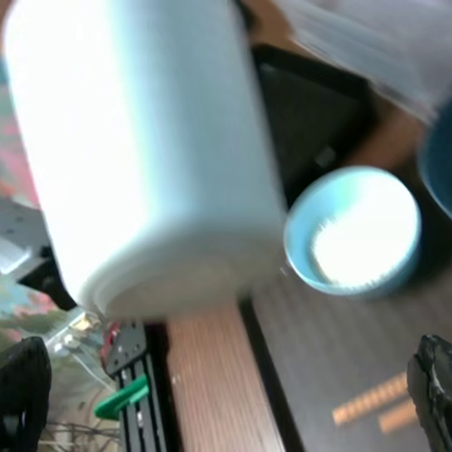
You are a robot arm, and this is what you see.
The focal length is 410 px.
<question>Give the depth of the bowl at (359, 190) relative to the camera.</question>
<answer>About 38.3 cm</answer>
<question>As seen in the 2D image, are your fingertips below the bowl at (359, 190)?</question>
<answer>Yes</answer>
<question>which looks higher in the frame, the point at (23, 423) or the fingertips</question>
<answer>The fingertips</answer>
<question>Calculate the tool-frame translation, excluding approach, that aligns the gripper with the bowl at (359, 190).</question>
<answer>Right by 12.6 cm, down by 5.9 cm</answer>
